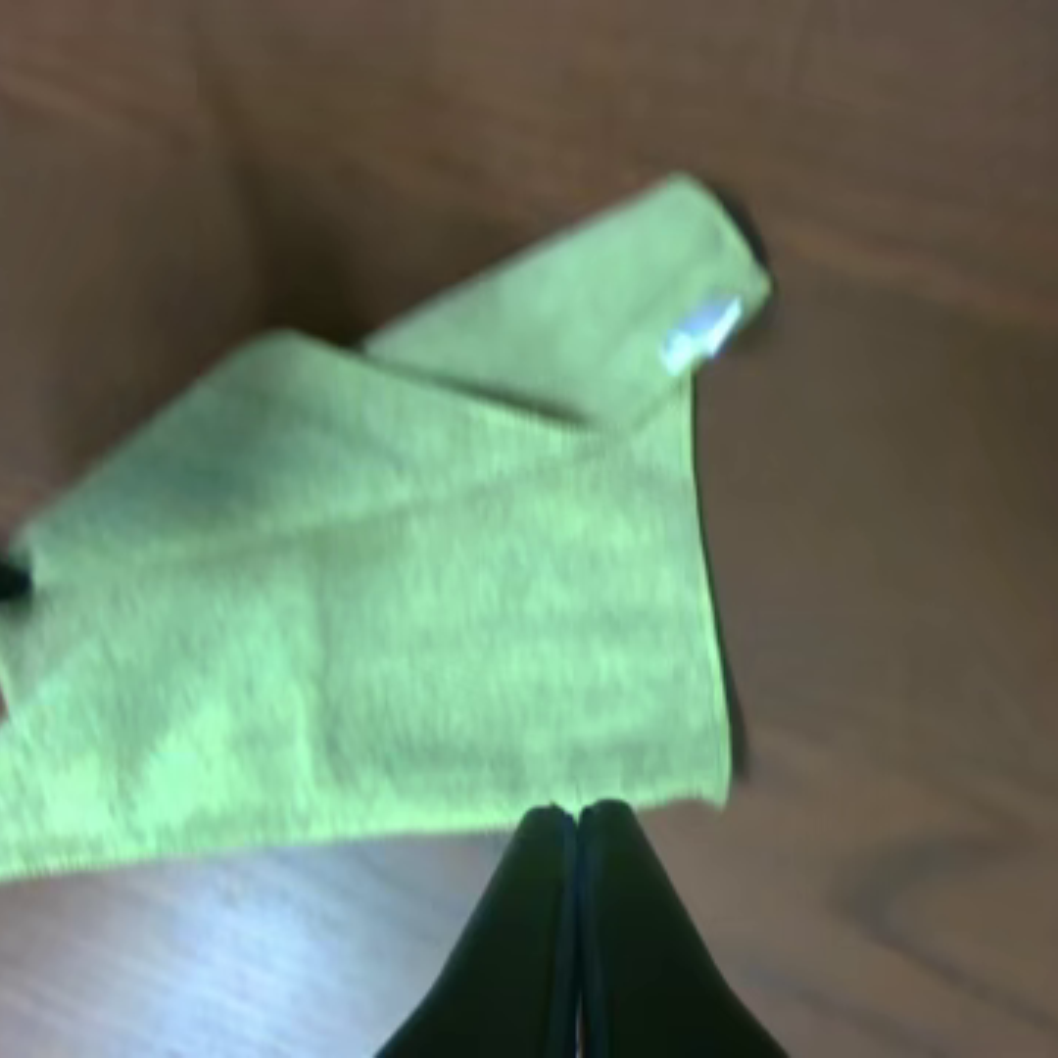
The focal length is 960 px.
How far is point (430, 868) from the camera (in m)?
0.335
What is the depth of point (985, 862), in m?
0.311
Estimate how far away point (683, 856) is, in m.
0.324
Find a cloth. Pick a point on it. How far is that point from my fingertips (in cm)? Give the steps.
Where the fingertips would meet: pixel (562, 875), depth ≈ 9.5 cm
Cloth: pixel (360, 633), depth ≈ 35.6 cm
Forward = object depth - fingertip depth = 35.6 - 9.5 = 26.1 cm
Right of the fingertips ≈ -7.6 cm
Down from the fingertips ≈ 0.6 cm
Distance = sqrt(forward^2 + right^2 + down^2) = sqrt(26.1^2 + (-7.6)^2 + 0.6^2) = 27.2 cm
